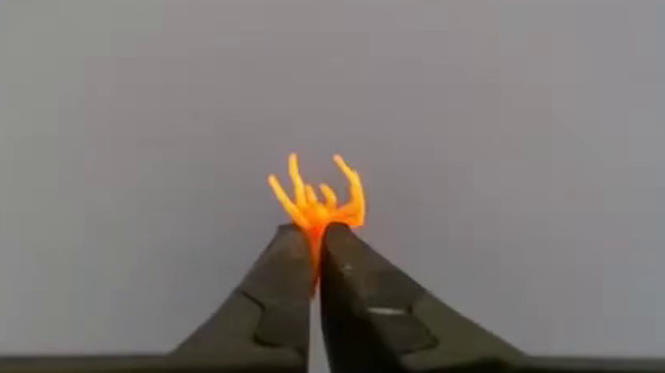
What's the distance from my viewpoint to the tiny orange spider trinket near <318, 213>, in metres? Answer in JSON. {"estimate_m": 0.11}
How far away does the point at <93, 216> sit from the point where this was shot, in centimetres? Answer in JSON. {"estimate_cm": 12}
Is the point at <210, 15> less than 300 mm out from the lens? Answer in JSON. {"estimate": true}
